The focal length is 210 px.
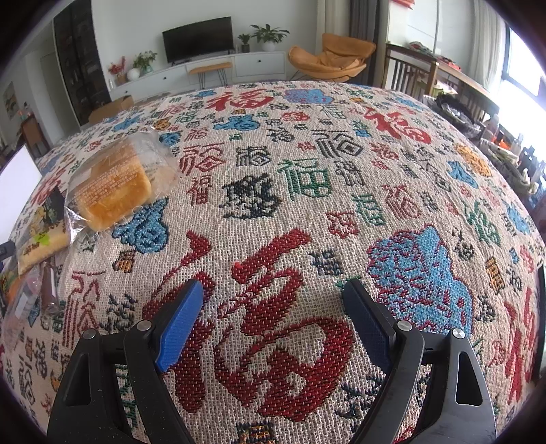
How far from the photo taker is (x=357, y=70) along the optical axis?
1.281 m

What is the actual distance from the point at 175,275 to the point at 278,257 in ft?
0.223

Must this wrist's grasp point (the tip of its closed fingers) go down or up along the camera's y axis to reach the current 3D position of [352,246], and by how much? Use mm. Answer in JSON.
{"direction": "up", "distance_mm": 23}

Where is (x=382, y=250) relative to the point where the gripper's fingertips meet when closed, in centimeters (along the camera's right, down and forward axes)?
(7.6, -1.9, 0.2)

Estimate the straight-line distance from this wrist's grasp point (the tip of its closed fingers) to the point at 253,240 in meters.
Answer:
0.031

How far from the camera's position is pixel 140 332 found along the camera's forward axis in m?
0.061

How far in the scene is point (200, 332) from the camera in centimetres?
10.3

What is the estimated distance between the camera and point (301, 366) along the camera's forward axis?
3.58 inches

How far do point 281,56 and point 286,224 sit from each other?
2691 mm

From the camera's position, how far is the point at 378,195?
0.163 metres

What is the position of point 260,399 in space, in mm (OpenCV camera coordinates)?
(-5, 88, 80)

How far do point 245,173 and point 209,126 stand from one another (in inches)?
4.95

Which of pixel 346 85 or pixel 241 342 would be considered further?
pixel 346 85

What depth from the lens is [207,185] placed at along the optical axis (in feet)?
0.570

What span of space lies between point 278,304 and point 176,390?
7.9cm

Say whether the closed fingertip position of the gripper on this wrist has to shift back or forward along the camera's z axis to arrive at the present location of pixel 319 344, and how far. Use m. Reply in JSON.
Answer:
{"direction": "back", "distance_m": 0.032}

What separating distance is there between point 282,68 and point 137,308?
2756 mm

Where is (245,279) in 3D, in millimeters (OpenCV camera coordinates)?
(-15, 32, 123)

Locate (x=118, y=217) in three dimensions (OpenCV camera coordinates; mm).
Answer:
(-129, -7, 146)

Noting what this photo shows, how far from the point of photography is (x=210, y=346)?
0.099 meters

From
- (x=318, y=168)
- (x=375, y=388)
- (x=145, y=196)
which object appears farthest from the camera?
(x=318, y=168)

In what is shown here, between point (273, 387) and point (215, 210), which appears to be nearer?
point (273, 387)

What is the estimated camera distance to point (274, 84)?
382 millimetres

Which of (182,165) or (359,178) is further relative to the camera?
(182,165)

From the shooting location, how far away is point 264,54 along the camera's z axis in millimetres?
1886

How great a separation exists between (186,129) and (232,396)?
29.9 centimetres

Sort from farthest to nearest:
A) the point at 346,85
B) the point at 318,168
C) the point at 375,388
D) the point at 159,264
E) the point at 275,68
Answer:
the point at 275,68 → the point at 346,85 → the point at 318,168 → the point at 159,264 → the point at 375,388
